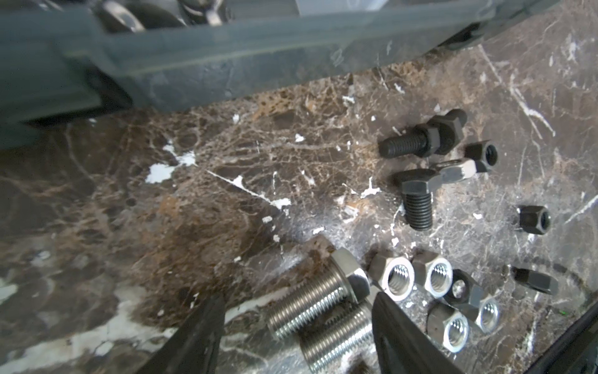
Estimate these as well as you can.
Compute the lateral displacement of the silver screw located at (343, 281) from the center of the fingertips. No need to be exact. right by 0.02 m
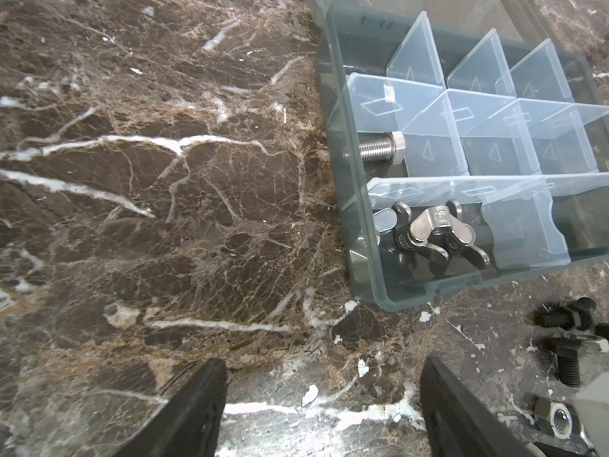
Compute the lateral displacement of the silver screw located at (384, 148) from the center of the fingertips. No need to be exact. right by 0.05 m
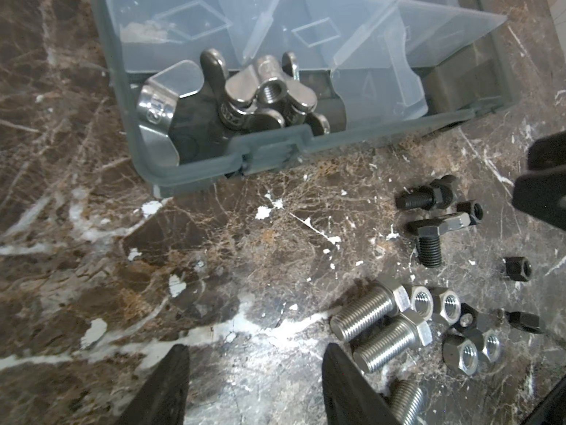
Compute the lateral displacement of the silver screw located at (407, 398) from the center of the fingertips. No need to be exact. right by 0.10 m
